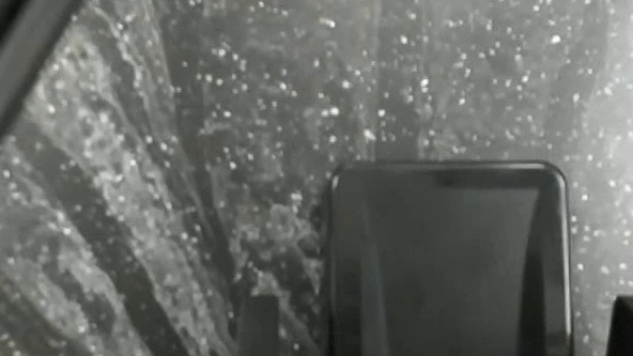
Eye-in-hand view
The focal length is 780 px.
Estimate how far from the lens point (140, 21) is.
19.0 centimetres
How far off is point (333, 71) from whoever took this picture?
19.1 centimetres
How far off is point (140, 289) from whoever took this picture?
17.9 centimetres
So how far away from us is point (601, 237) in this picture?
18.7 centimetres
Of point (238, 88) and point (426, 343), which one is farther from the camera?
point (238, 88)
